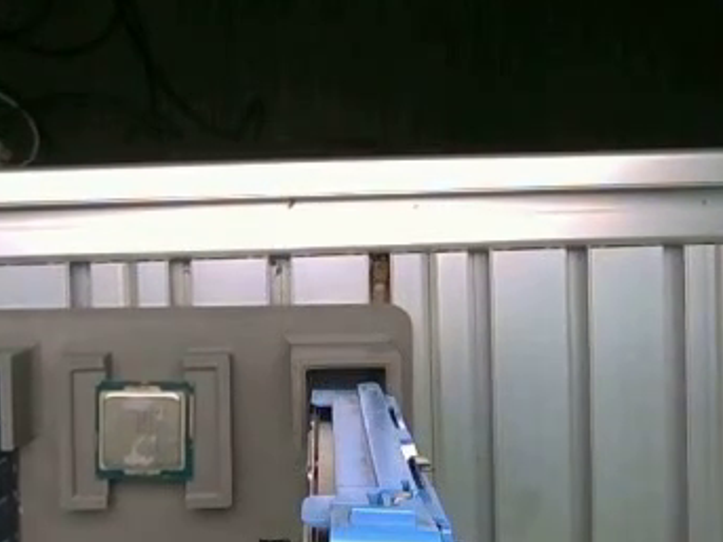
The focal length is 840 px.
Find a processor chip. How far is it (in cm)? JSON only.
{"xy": [140, 433], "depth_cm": 31.4}
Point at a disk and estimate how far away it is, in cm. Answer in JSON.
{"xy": [369, 467], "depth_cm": 18.2}
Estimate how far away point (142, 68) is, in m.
1.170
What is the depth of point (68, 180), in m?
0.333
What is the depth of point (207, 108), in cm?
117.2
